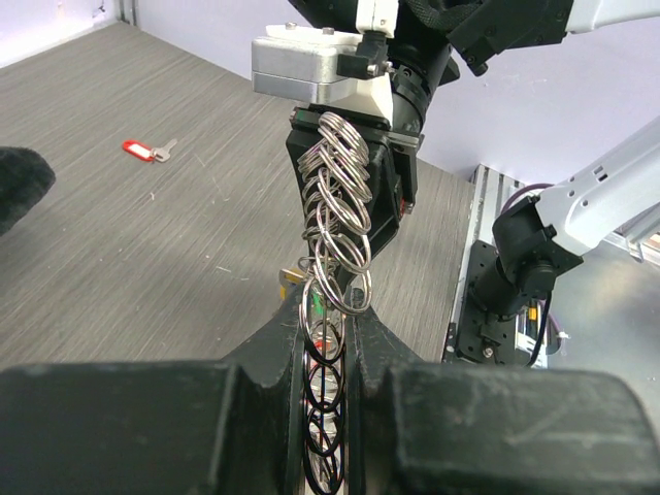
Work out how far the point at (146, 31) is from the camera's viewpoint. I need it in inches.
It's roughly 30.4 in from the lens.
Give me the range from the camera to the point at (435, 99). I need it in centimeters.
Looks like 68.0 cm.
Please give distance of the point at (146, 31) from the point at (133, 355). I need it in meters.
Straight line: 0.676 m.
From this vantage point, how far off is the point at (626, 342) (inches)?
21.7 in, roughly.
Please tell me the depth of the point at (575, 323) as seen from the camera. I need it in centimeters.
Approximately 55.0 cm.
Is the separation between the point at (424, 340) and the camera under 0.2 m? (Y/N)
N.
